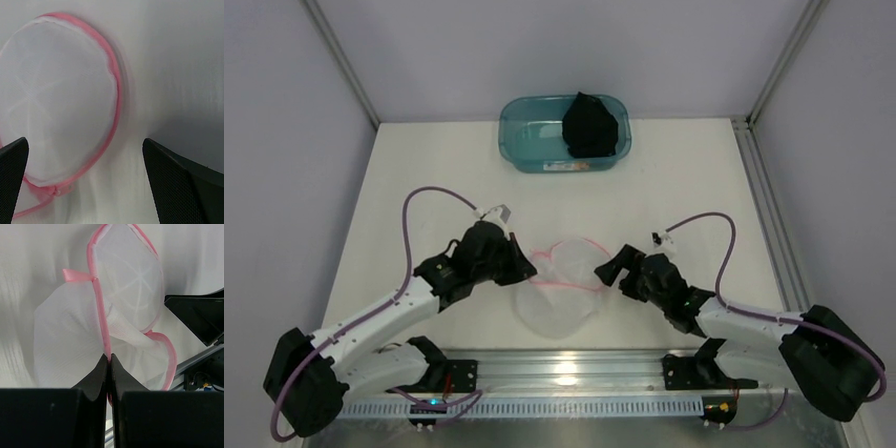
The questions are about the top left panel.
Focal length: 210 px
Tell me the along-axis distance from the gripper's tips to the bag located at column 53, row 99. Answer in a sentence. Depth-wise, along the approach, the bag located at column 53, row 99 lies in front of the fingers by 4.9 cm.
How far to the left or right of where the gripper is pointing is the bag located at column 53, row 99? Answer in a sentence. Measured left/right from the fingertips, the bag located at column 53, row 99 sits 2.8 cm left.
